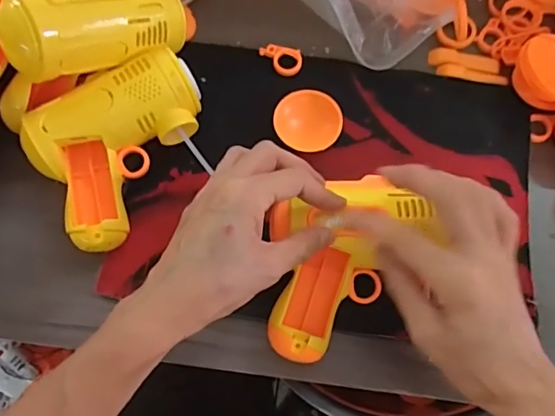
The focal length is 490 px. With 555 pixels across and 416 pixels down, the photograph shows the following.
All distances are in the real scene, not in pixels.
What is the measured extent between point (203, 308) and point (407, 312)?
11.6 cm

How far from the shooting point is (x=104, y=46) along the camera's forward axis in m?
0.358

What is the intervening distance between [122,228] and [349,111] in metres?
0.207

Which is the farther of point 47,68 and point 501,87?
point 501,87

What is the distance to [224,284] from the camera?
0.264m

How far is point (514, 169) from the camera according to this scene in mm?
394

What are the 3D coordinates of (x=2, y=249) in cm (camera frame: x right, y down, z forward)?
(-21.3, 3.3, 38.2)

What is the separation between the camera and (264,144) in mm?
316

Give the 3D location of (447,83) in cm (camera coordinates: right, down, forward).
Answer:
(14.3, -10.4, 41.5)

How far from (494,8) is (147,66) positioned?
314 mm

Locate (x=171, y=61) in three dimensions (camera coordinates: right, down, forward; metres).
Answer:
(-0.078, -0.108, 0.368)

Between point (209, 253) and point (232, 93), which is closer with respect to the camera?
point (209, 253)

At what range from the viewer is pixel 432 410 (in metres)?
0.531

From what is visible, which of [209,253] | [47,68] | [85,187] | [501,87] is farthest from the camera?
[501,87]

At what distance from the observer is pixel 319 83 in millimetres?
424

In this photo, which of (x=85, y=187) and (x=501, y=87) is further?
(x=501, y=87)

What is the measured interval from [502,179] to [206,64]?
0.264 metres

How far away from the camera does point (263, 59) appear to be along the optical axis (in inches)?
16.98

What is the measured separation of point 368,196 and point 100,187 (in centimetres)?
20.0

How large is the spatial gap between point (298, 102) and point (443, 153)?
127 mm

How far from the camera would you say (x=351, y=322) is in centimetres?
41.4

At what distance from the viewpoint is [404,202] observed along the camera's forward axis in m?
0.329

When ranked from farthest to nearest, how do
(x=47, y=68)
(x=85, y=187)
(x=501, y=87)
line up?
(x=501, y=87), (x=85, y=187), (x=47, y=68)
